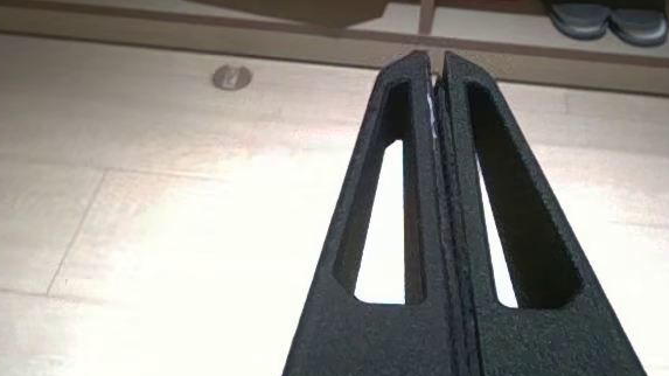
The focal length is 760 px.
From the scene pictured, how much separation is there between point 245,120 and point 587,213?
0.480m

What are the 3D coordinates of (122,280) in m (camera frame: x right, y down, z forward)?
(-0.245, 0.105, 0.906)

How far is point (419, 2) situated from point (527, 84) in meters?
0.205

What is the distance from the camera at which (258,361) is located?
84.0 centimetres

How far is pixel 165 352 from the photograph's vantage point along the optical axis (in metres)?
0.847

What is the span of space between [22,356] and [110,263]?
137mm

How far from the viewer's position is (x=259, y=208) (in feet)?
3.209

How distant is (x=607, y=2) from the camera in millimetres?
1091

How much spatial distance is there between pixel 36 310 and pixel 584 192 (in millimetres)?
684

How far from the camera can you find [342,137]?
104.6 cm

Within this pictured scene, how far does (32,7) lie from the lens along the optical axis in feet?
3.782

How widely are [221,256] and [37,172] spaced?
28.6 cm

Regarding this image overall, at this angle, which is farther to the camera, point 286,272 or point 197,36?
point 197,36

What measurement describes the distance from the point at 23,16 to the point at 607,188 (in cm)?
89.6

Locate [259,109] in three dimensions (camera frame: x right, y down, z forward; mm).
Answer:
(-106, -115, 1093)

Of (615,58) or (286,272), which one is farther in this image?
(615,58)

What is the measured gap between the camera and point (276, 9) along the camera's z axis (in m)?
1.131

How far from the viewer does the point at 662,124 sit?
1.076 m

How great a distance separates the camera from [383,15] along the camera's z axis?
111.9 centimetres

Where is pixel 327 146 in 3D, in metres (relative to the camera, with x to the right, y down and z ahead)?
(-0.008, -0.059, 1.049)
